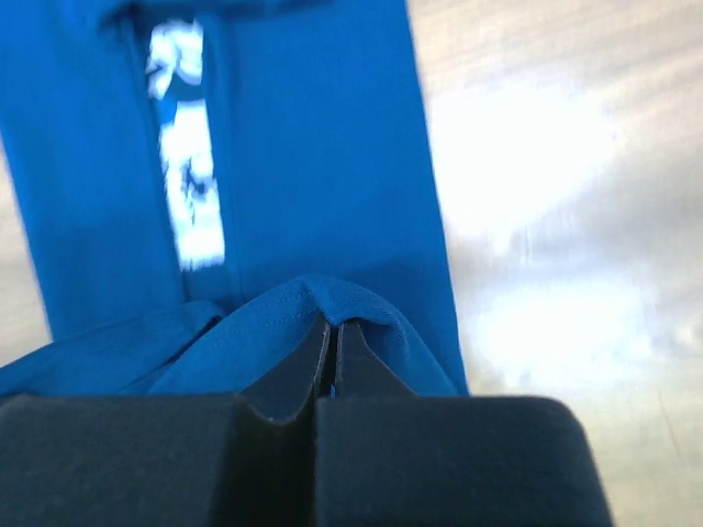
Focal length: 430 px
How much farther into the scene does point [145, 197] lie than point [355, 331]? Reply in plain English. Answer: Point [145, 197] is farther from the camera than point [355, 331] by 10.7cm.
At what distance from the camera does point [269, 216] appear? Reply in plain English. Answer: Measured from the camera, point [269, 216] is 22.5cm away.
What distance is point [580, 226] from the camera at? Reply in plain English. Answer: Point [580, 226] is at a depth of 21.3cm.
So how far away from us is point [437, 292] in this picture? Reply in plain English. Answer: The depth of point [437, 292] is 22.1cm.
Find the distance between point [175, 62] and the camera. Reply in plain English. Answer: In camera coordinates, point [175, 62] has a depth of 22.3cm.
